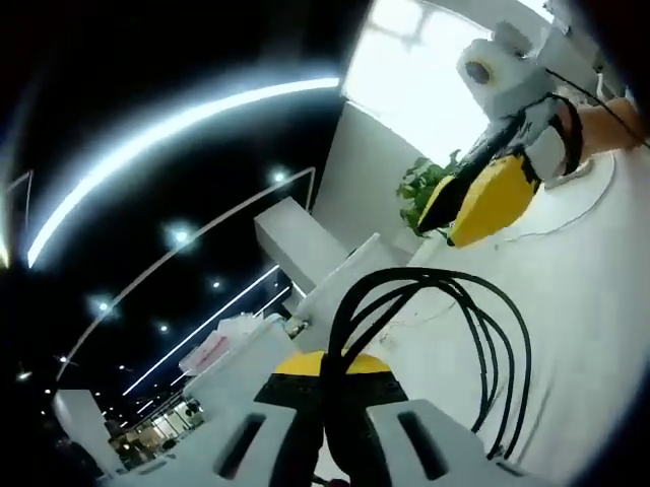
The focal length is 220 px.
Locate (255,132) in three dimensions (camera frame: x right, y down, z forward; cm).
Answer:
(-94.0, -139.6, 222.4)

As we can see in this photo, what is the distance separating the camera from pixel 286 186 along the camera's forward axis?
3506mm

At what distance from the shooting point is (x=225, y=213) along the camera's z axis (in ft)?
8.808

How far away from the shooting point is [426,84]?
168.4cm

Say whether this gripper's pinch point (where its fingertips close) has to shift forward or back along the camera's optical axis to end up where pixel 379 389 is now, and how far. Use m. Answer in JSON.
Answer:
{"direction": "back", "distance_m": 0.057}

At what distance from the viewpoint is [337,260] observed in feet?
10.247

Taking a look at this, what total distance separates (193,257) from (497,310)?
12.046 ft

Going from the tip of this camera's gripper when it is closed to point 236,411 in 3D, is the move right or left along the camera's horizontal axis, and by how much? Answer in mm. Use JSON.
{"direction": "left", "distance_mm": 28}

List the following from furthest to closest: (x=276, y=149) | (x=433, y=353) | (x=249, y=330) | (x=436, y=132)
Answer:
(x=276, y=149) > (x=436, y=132) > (x=249, y=330) > (x=433, y=353)

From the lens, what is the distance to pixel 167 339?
3447 millimetres

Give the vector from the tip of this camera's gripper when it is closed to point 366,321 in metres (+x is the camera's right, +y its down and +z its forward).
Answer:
(0.113, 0.193, 0.545)

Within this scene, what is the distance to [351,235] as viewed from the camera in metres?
4.284

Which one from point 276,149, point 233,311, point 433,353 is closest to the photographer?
point 433,353

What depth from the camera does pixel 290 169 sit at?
3255 millimetres

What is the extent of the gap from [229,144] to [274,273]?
3748 mm

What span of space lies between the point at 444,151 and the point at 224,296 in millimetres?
4996

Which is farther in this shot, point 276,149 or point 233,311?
point 233,311

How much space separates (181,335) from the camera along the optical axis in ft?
12.536

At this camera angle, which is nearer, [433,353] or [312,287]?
[433,353]

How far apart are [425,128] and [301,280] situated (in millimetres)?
2702

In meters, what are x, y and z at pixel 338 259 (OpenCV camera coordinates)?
(0.089, 0.180, 3.134)

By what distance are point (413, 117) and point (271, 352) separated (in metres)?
2.637

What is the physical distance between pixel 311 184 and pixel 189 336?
182.27 inches

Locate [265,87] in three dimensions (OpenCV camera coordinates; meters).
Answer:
(-0.592, -1.406, 1.439)

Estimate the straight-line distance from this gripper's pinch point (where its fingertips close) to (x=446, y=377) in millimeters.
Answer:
206

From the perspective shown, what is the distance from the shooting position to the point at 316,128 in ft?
9.424

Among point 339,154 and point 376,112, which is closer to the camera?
point 376,112
